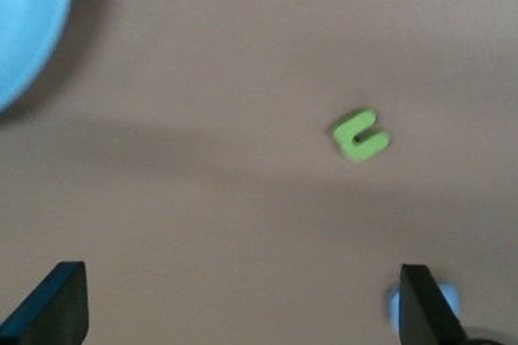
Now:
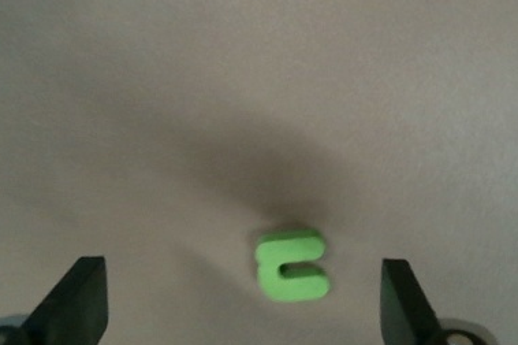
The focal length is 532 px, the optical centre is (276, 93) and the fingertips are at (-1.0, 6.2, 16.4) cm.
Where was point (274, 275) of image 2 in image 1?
[351, 146]
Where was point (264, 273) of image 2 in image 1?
[344, 147]
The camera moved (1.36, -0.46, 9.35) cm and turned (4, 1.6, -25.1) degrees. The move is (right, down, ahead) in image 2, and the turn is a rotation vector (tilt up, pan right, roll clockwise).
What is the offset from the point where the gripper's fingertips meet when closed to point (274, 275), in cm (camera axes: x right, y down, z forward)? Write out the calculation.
In image 1: (351, 146)
Lens distortion: small
With the camera's turn undone = (351, 146) rotated by (-4, -1.6, 25.1) degrees = (299, 206)
Parallax in y = 206 - 275 = -69 px
Pixels from centre = 206 - 93 = 113 px
Depth = (focal length × move down - pixels from centre × move ahead) / parallax = (532 × (-0.46) - 113 × 9.35) / (-69) = (-244.72 - 1056.55) / (-69) = -1301.27 / (-69) = 18.9 cm
Right of the camera = (x - centre x) × depth / focal length = (274 - 276) × 18.9 / 532 = -0.1 cm
Down from the camera = (y - centre y) × depth / focal length = (275 - 93) × 18.9 / 532 = 6.5 cm
From the fingertips = (right, down, depth) - fingertips = (-0.1, 6.5, 18.9) - (-1.0, 6.2, 16.4) = (0.9, 0.3, 2.5) cm
Between the fingers? no
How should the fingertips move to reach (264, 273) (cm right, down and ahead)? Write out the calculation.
In image 1: (344, 147)
Lens distortion: small
With the camera's turn undone = (344, 147) rotated by (-4, -1.6, 25.1) degrees = (292, 204)
Parallax in y = 204 - 273 = -69 px
Pixels from centre = 204 - 93 = 111 px
Depth = (focal length × move down - pixels from centre × move ahead) / parallax = (532 × (-0.46) - 111 × 9.35) / (-69) = (-244.72 - 1037.85) / (-69) = -1282.57 / (-69) = 18.6 cm
Right of the camera = (x - centre x) × depth / focal length = (264 - 276) × 18.6 / 532 = -0.4 cm
Down from the camera = (y - centre y) × depth / focal length = (273 - 93) × 18.6 / 532 = 6.3 cm
From the fingertips = (right, down, depth) - fingertips = (-0.4, 6.3, 18.6) - (-1.0, 6.2, 16.4) = (0.6, 0.1, 2.2) cm
Between the fingers? no
